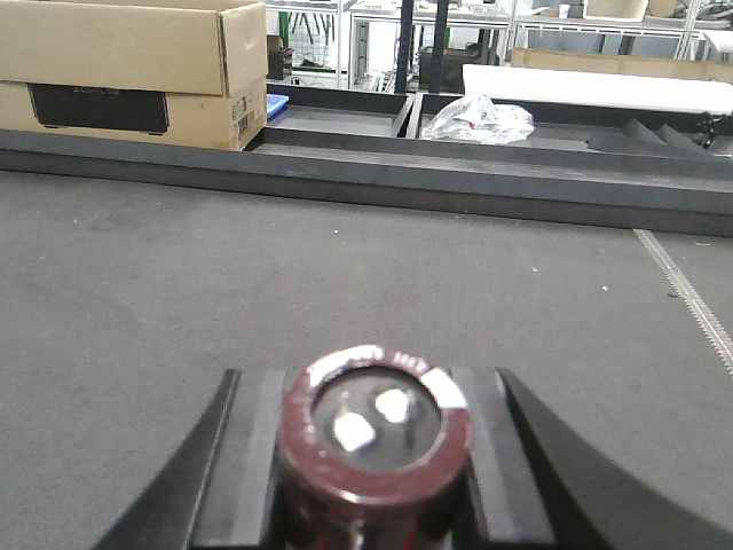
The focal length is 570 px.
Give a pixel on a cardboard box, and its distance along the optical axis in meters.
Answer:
(126, 52), 0.947 meters

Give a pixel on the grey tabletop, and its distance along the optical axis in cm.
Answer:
(150, 287), 74.2 cm

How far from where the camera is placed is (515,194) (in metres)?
0.946

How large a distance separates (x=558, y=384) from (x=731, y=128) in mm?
1569

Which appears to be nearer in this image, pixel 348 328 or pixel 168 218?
pixel 348 328

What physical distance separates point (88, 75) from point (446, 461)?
106.2 centimetres

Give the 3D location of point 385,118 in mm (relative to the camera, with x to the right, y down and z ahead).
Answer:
(63, -446, 1825)

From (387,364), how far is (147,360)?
1.886 feet

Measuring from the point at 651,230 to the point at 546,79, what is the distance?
1.542 metres

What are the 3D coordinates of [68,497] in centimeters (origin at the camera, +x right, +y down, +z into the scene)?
(-23.8, 19.3, 45.8)

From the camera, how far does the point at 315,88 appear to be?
1915mm

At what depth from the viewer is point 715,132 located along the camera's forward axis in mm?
1718

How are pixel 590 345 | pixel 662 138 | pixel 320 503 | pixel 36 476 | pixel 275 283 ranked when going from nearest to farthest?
1. pixel 320 503
2. pixel 36 476
3. pixel 590 345
4. pixel 275 283
5. pixel 662 138

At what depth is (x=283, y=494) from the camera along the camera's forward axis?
82 millimetres

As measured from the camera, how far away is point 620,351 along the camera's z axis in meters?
0.659

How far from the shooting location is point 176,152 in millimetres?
1001

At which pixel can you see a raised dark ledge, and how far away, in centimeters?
(344,172), 97.3 centimeters

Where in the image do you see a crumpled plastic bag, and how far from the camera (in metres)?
(474, 118), 1.620 metres

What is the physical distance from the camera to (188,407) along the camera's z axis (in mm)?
553

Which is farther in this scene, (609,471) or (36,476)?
(36,476)

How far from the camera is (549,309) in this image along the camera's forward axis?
0.728 metres

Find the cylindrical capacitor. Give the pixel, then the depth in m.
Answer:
[375, 426], 0.087 m
